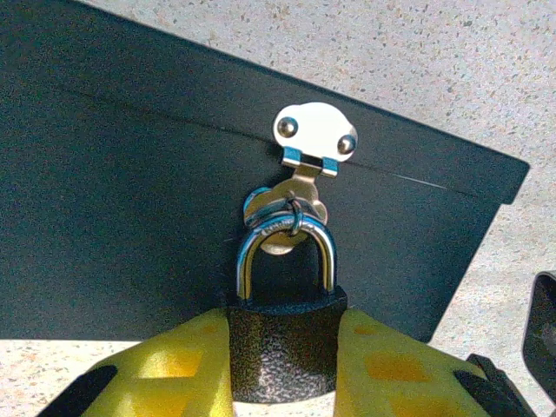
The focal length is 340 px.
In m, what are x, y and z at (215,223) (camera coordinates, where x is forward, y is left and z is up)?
(0.086, 0.016, -0.004)

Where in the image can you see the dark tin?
(131, 218)

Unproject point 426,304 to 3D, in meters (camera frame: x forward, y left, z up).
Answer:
(0.126, -0.056, -0.036)

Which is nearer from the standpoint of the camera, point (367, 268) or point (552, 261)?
point (367, 268)

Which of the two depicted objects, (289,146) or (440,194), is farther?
(440,194)

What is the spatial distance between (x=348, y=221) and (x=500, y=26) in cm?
24.2

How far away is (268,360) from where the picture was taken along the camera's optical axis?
83 mm

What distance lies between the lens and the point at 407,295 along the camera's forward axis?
4.81 inches

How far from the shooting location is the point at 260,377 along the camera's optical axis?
8.3cm

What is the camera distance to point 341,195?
9.9cm

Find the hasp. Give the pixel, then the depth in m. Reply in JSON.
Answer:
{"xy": [313, 143], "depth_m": 0.084}

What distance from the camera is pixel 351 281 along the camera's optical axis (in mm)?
112

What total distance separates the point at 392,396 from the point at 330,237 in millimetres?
42

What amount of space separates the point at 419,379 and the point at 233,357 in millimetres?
42

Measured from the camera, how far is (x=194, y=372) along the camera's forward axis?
72 mm

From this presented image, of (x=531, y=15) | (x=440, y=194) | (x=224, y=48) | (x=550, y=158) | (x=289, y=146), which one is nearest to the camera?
(x=289, y=146)

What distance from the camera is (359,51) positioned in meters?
0.214

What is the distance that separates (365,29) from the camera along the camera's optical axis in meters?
0.211

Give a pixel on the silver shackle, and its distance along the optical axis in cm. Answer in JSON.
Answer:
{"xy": [287, 252], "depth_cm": 9.3}

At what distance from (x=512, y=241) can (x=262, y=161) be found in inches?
13.33

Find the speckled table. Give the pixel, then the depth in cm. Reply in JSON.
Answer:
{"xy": [417, 52], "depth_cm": 22.8}
